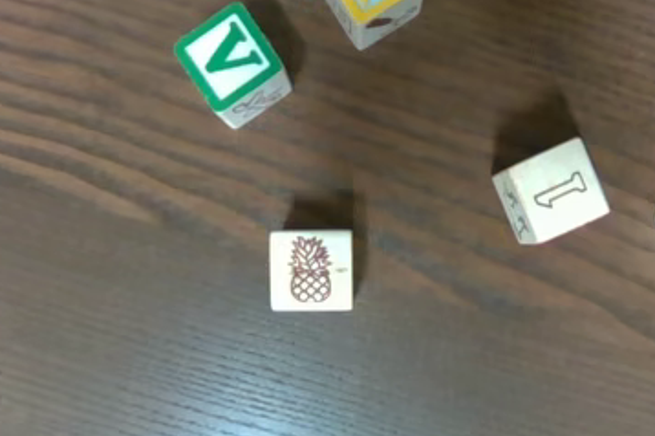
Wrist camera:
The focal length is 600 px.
Q: Could you tell me the width of the pineapple block at pixel 310,255?
[A] 3.0 cm
[B] 5.7 cm
A: A
Q: Planning a pinch grasp on the green-lettered cube at pixel 225,54: how wide is it?
[A] 1.8 cm
[B] 0.8 cm
[C] 1.2 cm
[D] 2.9 cm
A: D
